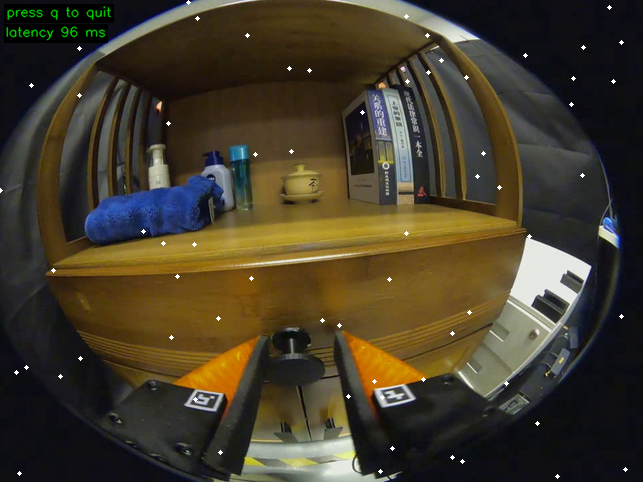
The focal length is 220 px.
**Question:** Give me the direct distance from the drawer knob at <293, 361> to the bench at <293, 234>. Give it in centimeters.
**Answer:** 10.2 centimetres

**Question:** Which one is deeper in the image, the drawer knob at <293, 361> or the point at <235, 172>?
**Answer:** The point at <235, 172>

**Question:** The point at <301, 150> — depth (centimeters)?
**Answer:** 44.0 centimetres

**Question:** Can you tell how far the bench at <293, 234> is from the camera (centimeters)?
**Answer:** 16.4 centimetres

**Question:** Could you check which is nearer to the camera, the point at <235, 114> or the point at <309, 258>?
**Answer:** The point at <309, 258>

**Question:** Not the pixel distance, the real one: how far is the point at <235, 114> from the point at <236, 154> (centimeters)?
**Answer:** 15.6 centimetres

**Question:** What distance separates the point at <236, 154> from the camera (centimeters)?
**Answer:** 34.3 centimetres

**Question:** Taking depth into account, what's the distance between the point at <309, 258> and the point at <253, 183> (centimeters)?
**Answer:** 37.0 centimetres

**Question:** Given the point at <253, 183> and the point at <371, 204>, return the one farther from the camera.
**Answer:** The point at <253, 183>

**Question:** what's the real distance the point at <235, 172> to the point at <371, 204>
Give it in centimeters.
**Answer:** 24.7 centimetres

